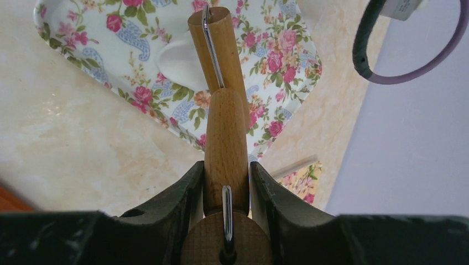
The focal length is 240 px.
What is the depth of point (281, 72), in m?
0.341
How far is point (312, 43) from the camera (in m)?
0.338
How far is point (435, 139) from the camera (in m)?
0.444
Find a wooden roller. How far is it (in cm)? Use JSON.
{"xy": [227, 171], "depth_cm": 12.1}
